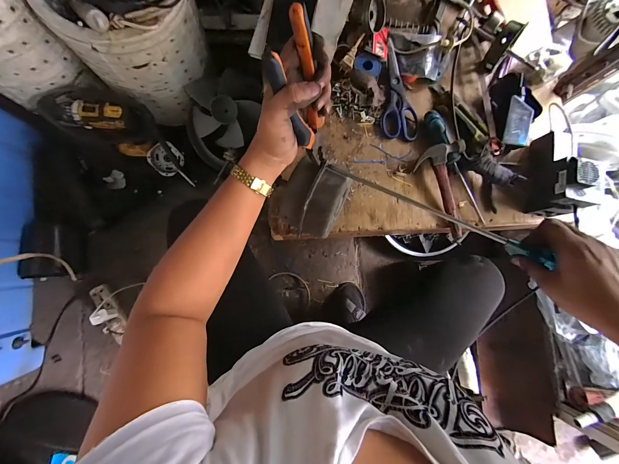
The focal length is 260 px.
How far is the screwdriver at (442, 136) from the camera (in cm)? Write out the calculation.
Edges: (437, 111), (482, 224)
True size parallel to the image plane ≈ 23.9 cm
Apparent size = sqrt((482 - 437)^2 + (224 - 111)^2) = 122 px
Distance = focal length * true size / apparent size = 260 * 23.9 / 122 = 50.9 cm
